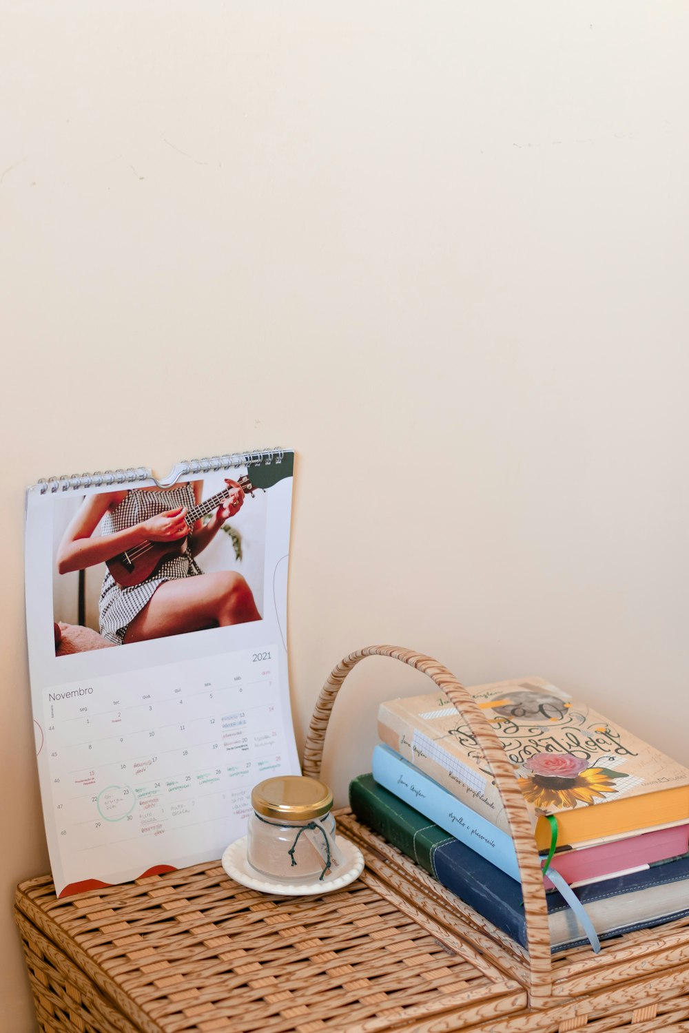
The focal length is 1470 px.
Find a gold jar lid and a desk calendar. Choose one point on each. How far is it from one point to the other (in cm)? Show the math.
Gold jar lid: pixel (291, 797), depth ~ 104.9 cm
Desk calendar: pixel (162, 679), depth ~ 109.9 cm
Offset across the image ~ 12.6 cm
Depth offset = 109.9 - 104.9 = 5.0 cm
Straight-line distance = sqrt(offset across the image**2 + depth offset**2) = sqrt(12.6**2 + 5.0**2) = 13.6 cm
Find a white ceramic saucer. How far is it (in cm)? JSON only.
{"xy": [293, 888], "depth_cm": 103.7}
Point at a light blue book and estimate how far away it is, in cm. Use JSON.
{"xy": [444, 810], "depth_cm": 108.1}
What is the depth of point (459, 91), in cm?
113.9
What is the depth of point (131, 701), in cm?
108.8
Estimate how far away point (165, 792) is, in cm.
109.5
